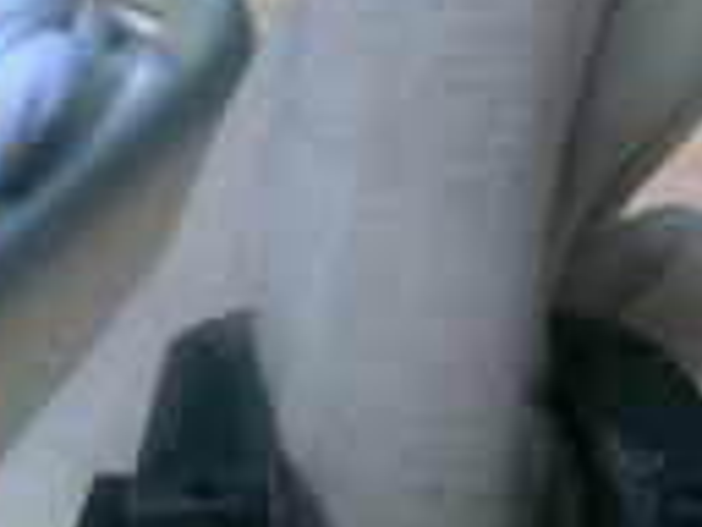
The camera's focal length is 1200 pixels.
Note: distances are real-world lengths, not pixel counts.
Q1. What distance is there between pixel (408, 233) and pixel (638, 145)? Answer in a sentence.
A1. The straight-line distance between pixel (408, 233) and pixel (638, 145) is 34 mm.

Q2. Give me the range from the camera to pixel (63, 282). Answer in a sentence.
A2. The distance from the camera to pixel (63, 282) comes out to 267 mm.

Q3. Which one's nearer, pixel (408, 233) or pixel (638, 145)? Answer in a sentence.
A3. Weighing pixel (408, 233) against pixel (638, 145) for camera distance, the nearer is pixel (408, 233).

